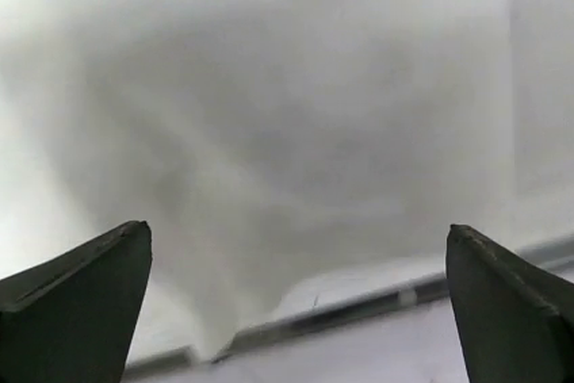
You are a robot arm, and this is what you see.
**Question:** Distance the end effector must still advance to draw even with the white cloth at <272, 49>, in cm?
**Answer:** Close to 4.7 cm.

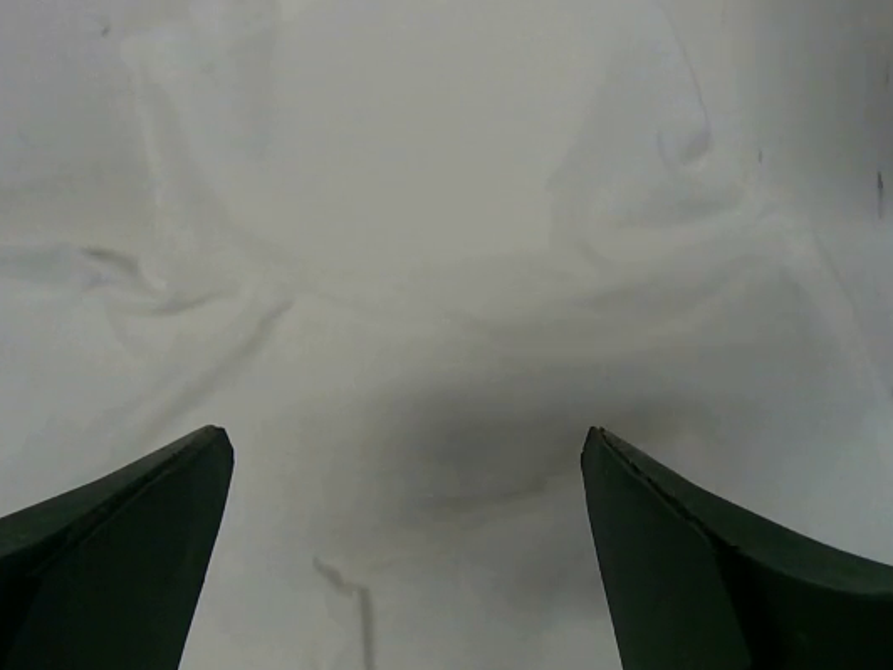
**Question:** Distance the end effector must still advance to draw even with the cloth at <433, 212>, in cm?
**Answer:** Close to 11.1 cm.

